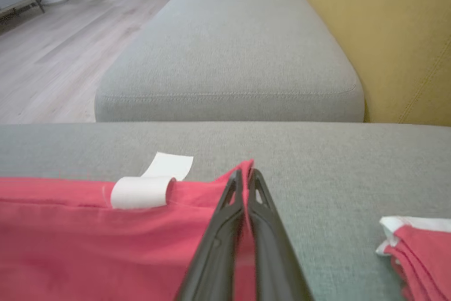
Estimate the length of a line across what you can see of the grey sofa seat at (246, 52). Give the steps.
Actual span ≈ 49.2 cm
Edge pixels: (123, 52), (343, 52)
Span in pixels = 343 − 123 = 220 px
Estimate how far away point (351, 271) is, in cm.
15.2
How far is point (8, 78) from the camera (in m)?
1.178
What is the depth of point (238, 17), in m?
0.566
